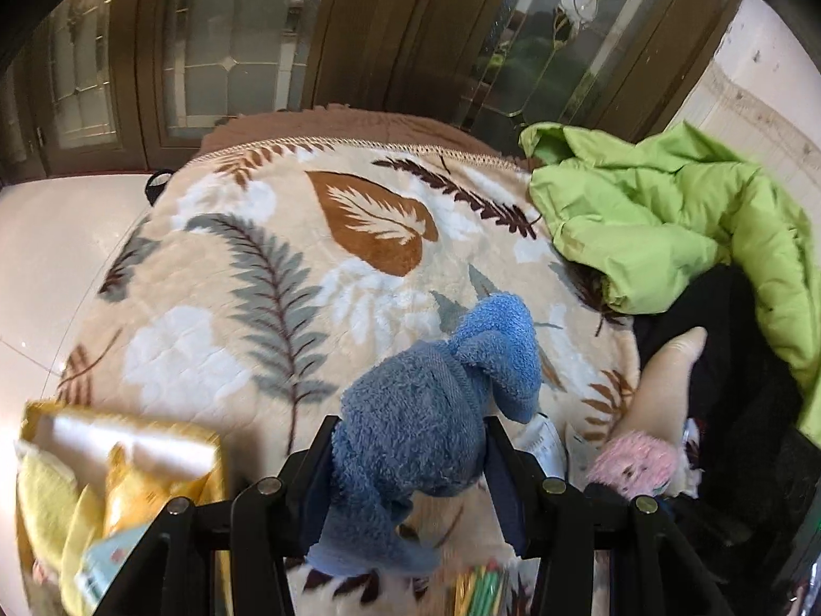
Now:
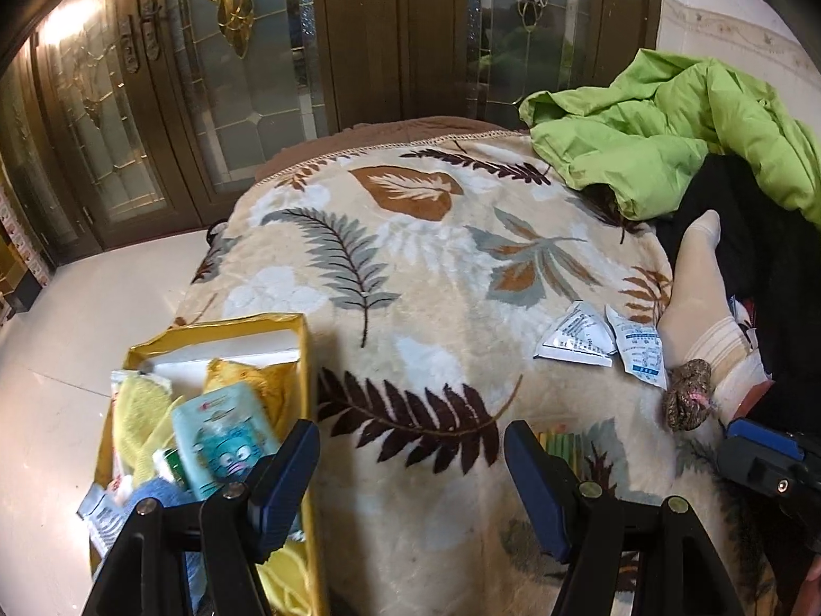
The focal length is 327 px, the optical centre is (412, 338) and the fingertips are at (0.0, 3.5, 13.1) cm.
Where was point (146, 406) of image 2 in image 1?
[52, 503]
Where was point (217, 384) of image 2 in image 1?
[120, 496]
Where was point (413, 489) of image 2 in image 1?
out of view
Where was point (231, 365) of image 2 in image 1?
[136, 475]
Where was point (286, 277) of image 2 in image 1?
[202, 329]
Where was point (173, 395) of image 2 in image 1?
[78, 487]
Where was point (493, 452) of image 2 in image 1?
[421, 588]
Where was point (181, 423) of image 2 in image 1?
[98, 569]
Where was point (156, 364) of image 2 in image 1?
[55, 418]
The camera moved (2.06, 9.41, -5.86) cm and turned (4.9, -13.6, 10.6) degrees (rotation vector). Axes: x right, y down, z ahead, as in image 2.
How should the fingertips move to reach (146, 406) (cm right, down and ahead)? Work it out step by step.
In image 1: (52, 503)
Lens distortion: too large to triangulate
Depth ≈ 17.1 cm
Right of the camera ≈ -18.9 cm
Down from the camera ≈ 4.8 cm
From the fingertips = (right, down, depth) - fingertips = (-18.9, 4.8, 17.1) - (0.0, 3.5, 13.1) = (-18.9, 1.3, 4.0) cm
If I closed now, would that point be between the fingertips? no
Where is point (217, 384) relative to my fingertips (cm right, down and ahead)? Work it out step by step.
In image 1: (120, 496)
Lens distortion: too large to triangulate
Depth ≈ 19.3 cm
Right of the camera ≈ -13.3 cm
Down from the camera ≈ 3.1 cm
From the fingertips = (right, down, depth) - fingertips = (-13.3, 3.1, 19.3) - (0.0, 3.5, 13.1) = (-13.3, -0.4, 6.2) cm
If I closed now, would that point be between the fingertips? no
